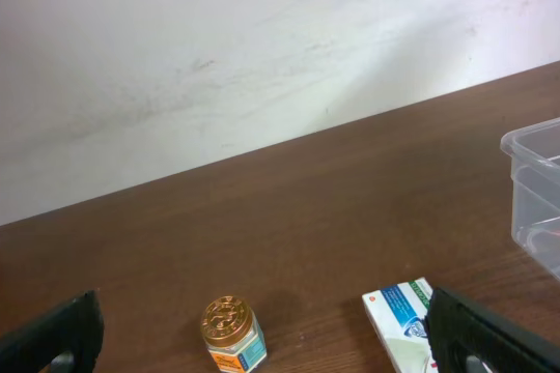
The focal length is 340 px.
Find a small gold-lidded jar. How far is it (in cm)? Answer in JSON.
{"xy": [232, 336], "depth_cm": 23.5}
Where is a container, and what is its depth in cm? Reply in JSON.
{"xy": [551, 148], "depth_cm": 26.7}
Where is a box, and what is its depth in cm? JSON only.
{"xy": [396, 305], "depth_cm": 24.5}
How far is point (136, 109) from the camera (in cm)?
57.2
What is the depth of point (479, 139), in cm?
45.7
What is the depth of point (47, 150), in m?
0.590
